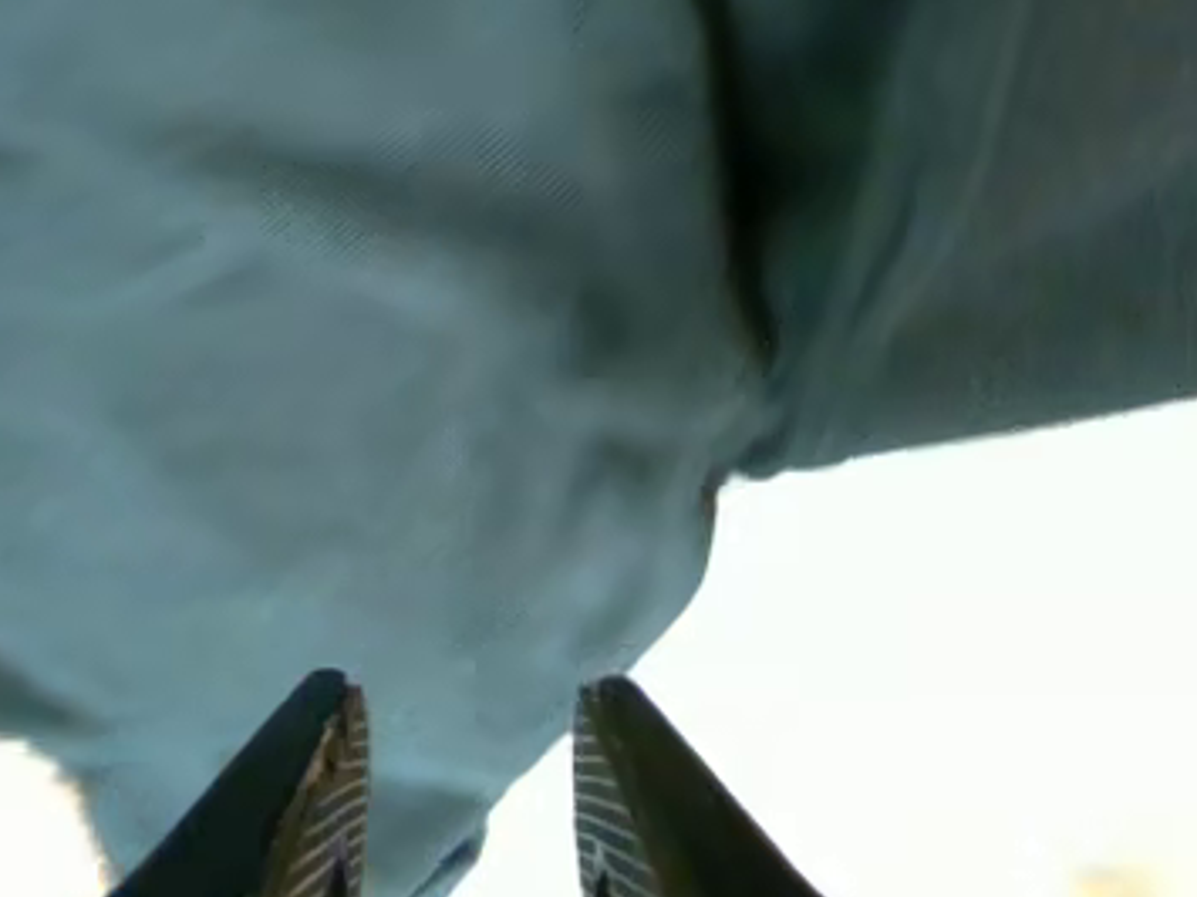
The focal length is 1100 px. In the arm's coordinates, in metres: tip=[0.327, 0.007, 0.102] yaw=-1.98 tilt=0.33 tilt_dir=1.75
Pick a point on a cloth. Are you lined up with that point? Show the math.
Cloth: at (241, 170)
Spot straight below the gripper: (641, 201)
Error right in the image ≈ -0.070 m
Error up in the image ≈ -0.003 m
Image right, in the arm's axes = (cos(yaw), sin(yaw)) = (cos(-1.98), sin(-1.98)) = (-0.398, -0.917)
Image up, in the arm's axes = (-sin(yaw), cos(yaw)) = (0.917, -0.398)
Move = error right × image right + error up × image up = -0.070 × (-0.398, -0.917) + (-0.003) × (0.917, -0.398) = (0.025, 0.065) m
Target = tip + move = (0.327, 0.007) + (0.025, 0.065) = (0.352, 0.072) m
Distance to move = √(0.025² + 0.065²) = 0.070 m
Lined up (within 0.02 m)? 0.070 ≥ 0.02, so no
